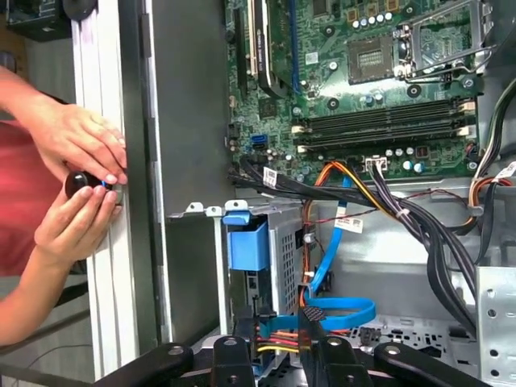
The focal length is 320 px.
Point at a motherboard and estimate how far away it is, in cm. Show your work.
Position in the image: (360, 84)
Edges: (230, 91), (480, 91)
Size in pixels = 480 - 230 = 250 px
Physical size ≈ 25.0 cm
Depth = focal length * physical size / size in pixels = 320 * 25.0 / 250 = 32.0 cm
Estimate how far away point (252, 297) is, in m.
0.221
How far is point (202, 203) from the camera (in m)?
0.306
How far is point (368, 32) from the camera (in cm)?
31.0
